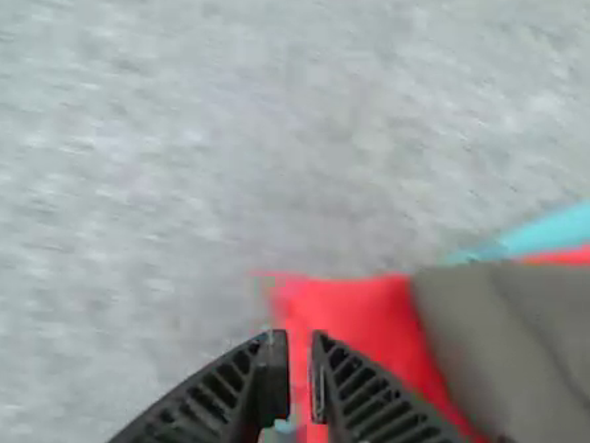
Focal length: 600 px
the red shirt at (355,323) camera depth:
176 mm.
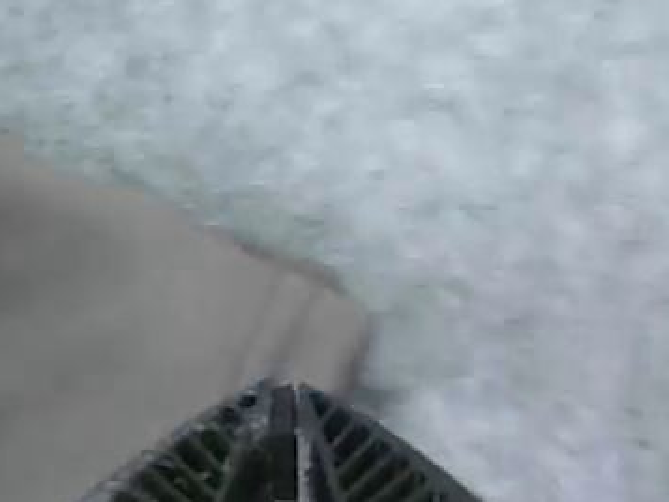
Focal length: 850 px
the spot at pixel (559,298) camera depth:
181 mm.
